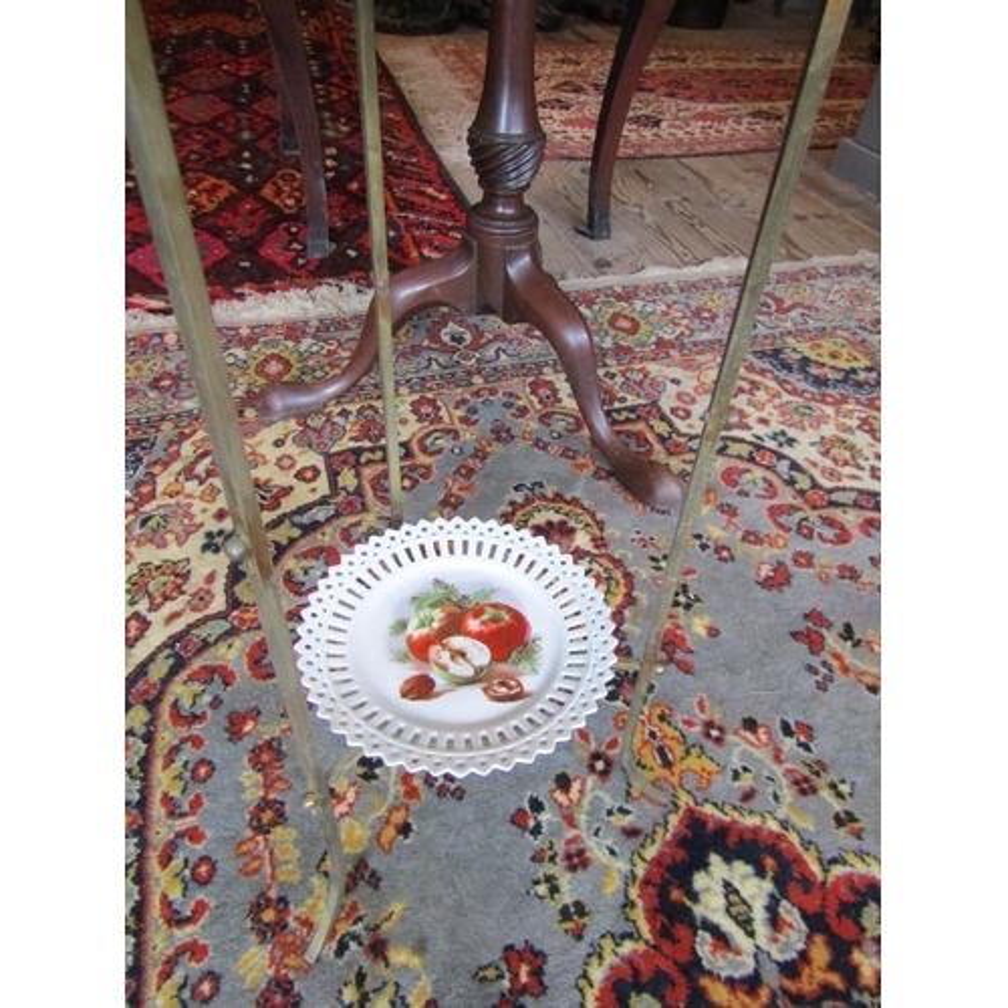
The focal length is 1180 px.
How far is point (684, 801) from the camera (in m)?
0.85
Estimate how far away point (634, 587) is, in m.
1.00
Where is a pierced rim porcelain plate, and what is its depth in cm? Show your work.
Location: (456, 648)
Edge pixels: (295, 648), (613, 648)
Apparent size = 613 − 295 = 318 px
Actual size ≈ 22.0 cm
Distance from the camera = focal length × actual size / apparent size = 1180 × 22.0 / 318 = 81.6 cm
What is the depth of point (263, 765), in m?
0.85
